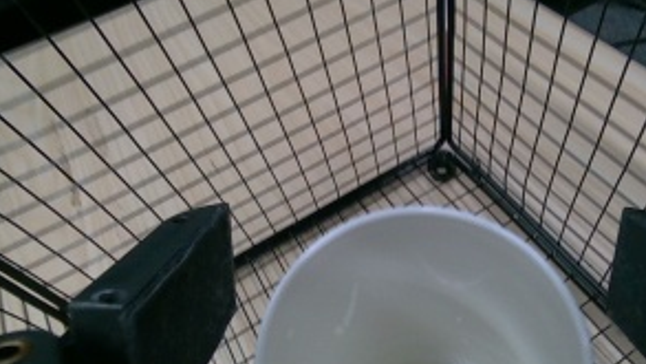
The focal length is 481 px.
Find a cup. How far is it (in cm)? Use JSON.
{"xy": [426, 336], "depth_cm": 16.3}
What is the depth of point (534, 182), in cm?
25.1
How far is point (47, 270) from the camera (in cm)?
26.1
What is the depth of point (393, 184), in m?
0.263
